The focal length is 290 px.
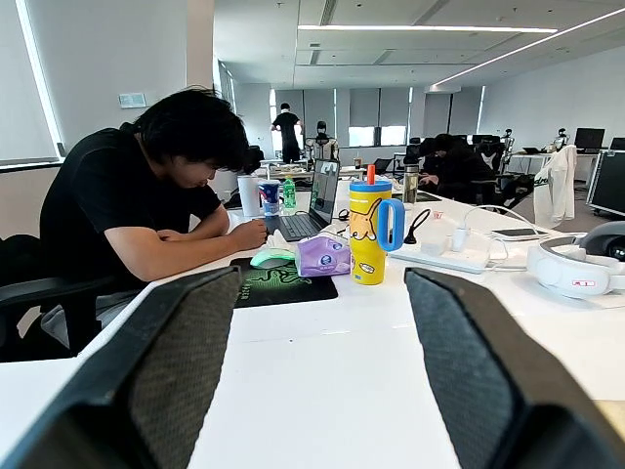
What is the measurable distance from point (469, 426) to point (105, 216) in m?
0.791

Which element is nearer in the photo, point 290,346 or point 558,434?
point 558,434

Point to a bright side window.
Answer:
[13,88]

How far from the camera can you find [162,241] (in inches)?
27.61

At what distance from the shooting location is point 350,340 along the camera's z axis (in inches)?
17.36

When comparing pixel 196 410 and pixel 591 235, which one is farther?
pixel 591 235

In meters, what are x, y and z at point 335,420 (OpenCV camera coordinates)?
(0.017, 0.173, 0.312)

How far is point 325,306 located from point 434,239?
33.7cm

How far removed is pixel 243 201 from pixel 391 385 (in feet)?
3.401

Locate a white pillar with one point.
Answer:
(108, 68)

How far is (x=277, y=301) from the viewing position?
1.848 ft

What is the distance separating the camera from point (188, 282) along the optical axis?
7.5cm

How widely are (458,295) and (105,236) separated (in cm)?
79.2

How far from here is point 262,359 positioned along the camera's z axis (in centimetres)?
40.7

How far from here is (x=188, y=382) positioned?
0.068m

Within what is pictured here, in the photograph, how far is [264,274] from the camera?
27.28 inches

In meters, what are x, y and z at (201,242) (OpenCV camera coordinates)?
(-0.304, -0.034, 0.765)

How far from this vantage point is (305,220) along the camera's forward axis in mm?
1138

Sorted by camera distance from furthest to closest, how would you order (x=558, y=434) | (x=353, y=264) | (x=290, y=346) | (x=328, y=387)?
(x=353, y=264) > (x=290, y=346) > (x=328, y=387) > (x=558, y=434)
